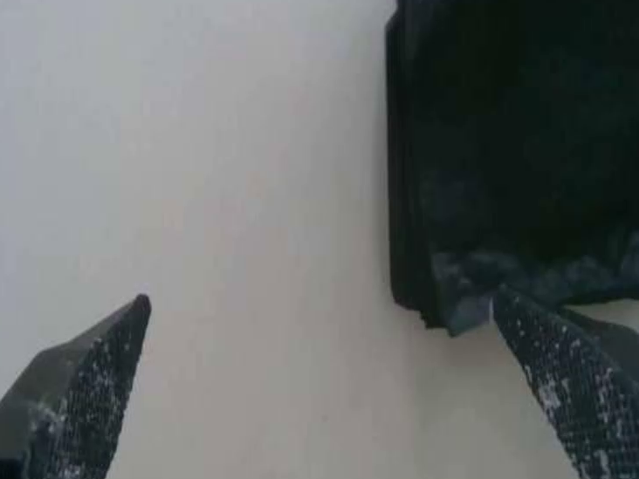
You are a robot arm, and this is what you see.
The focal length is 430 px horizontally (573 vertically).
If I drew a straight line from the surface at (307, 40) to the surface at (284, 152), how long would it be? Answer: 8.3 cm
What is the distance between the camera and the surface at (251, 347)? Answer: 44.7 cm
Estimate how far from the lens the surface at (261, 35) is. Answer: 41.5 cm
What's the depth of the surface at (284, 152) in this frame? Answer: 42.7 cm
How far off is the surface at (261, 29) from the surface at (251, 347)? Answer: 24.1 cm
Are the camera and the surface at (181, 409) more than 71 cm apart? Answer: no
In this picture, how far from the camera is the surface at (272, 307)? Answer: 44.3 cm
